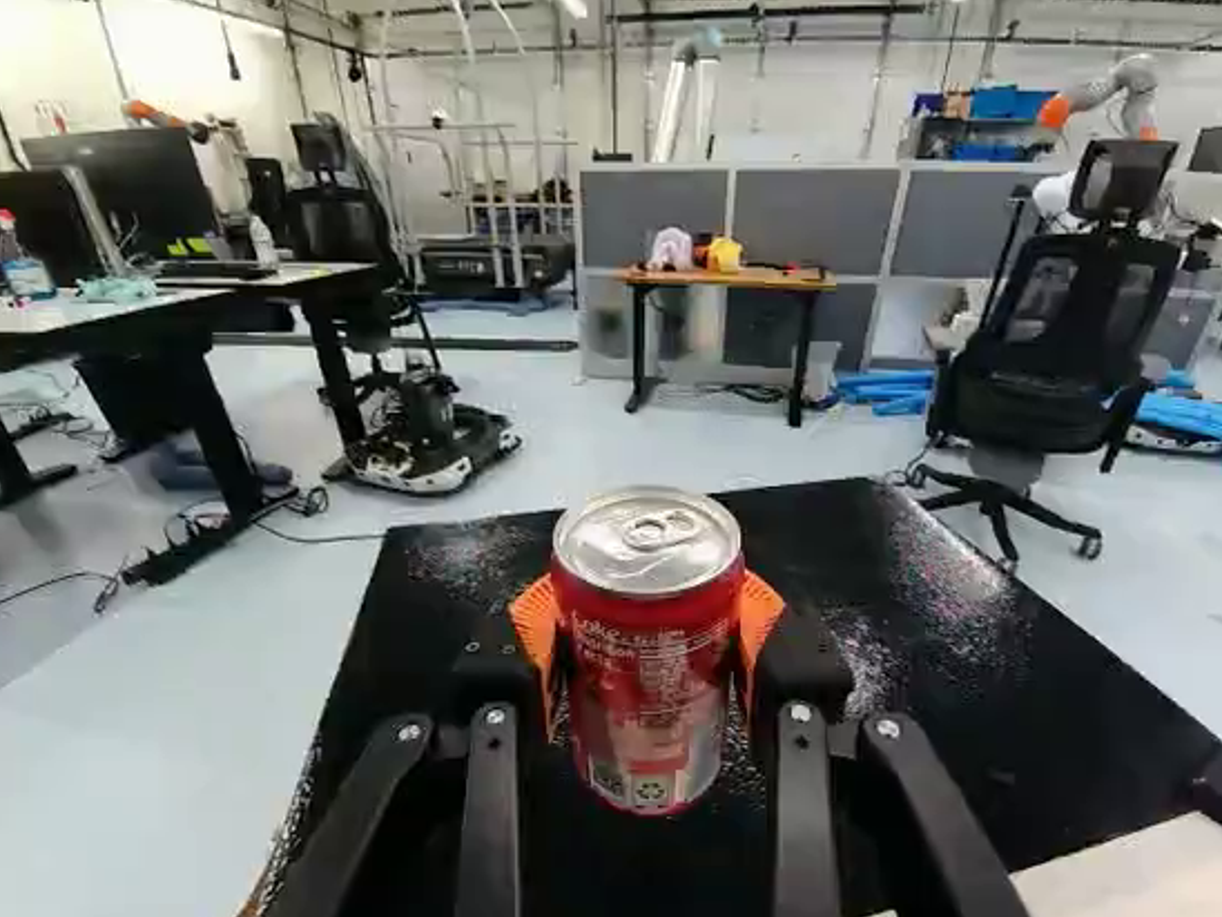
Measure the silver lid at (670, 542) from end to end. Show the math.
Physical span ≈ 5.7 cm
Edges: (554, 542), (739, 542)
Span in the image = 739 − 554 = 185 px
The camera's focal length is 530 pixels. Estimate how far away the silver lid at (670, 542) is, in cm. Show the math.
Distance = focal length × physical span / span in the image = 530 × 5.7 / 185 = 16.3 cm
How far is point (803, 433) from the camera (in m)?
2.67
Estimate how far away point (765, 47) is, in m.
6.37
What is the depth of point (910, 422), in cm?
281.0
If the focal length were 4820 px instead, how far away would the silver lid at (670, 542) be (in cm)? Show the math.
Distance = focal length × physical span / span in the image = 4820 × 5.7 / 185 = 148.5 cm
